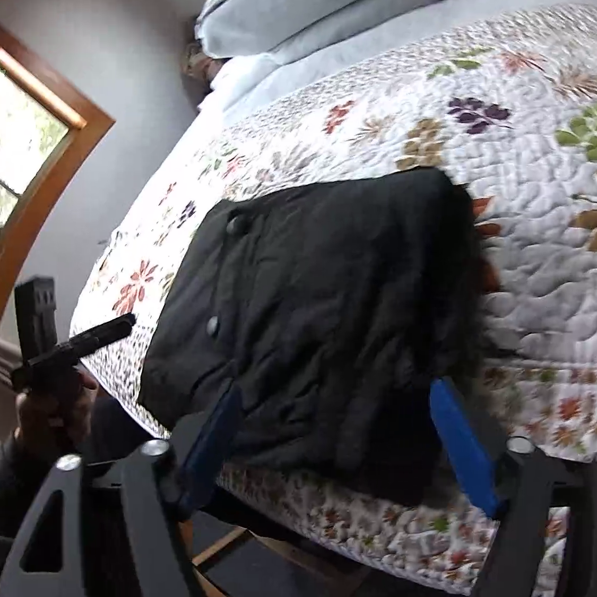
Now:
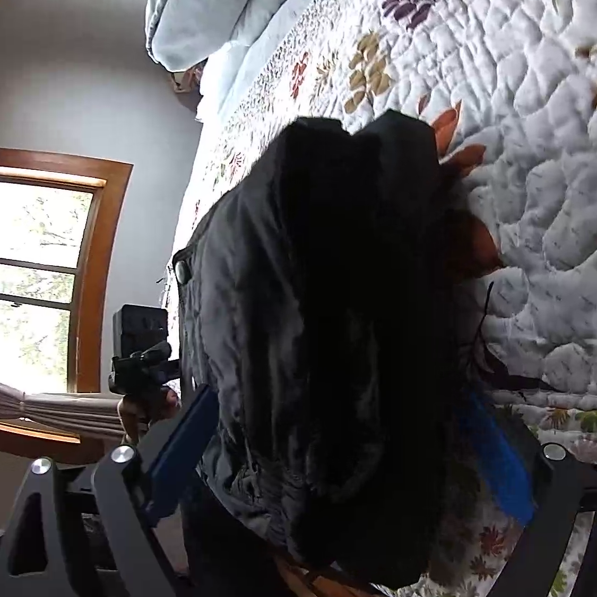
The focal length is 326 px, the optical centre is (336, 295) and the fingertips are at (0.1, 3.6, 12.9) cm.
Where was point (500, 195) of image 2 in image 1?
[506, 254]
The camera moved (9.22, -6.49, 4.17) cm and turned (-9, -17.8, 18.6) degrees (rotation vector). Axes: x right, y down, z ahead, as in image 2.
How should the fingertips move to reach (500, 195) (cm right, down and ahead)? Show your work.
Same point in image 1: (506, 254)
Lens distortion: too large to triangulate
Estimated depth ≈ 11.3 cm
Right of the camera ≈ 6.5 cm
Down from the camera ≈ -3.9 cm
From the fingertips = (right, down, depth) − fingertips = (6.5, -3.9, 11.3) − (0.1, 3.6, 12.9) = (6.4, -7.5, -1.6) cm
Would the fingertips close on that exact spot? no
